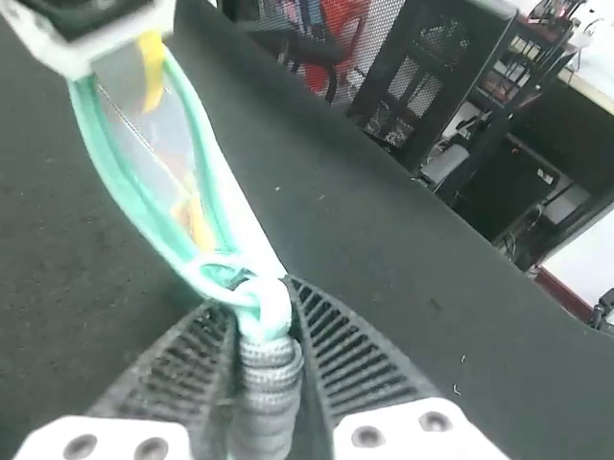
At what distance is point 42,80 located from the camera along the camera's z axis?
14.59 inches

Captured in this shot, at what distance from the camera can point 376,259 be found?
381 mm

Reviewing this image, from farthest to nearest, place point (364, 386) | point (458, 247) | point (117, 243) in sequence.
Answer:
point (458, 247)
point (117, 243)
point (364, 386)

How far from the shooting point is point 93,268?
0.926ft

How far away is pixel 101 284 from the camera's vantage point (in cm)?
27.8

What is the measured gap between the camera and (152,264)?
0.981 feet

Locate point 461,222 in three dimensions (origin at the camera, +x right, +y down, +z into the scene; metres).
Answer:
(0.157, -0.008, 0.459)

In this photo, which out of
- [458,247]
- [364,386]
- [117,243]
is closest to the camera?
[364,386]

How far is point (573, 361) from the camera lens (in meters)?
0.390

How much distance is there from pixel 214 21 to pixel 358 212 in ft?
1.037

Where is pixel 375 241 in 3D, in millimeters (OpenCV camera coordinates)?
(57, 11, 394)

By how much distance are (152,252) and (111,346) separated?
0.238 feet

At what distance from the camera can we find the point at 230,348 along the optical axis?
98mm

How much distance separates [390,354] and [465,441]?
25 mm

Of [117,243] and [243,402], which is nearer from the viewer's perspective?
[243,402]

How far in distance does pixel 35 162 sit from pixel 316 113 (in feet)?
0.920

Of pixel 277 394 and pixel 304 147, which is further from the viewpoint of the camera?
pixel 304 147

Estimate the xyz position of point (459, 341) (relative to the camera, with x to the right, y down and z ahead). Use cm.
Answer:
(12.0, 9.2, 35.6)

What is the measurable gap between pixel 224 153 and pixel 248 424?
1.039ft

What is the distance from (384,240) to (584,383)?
0.700 feet

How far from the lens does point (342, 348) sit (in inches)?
3.82

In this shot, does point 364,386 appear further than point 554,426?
No

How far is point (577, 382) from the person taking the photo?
0.376 metres
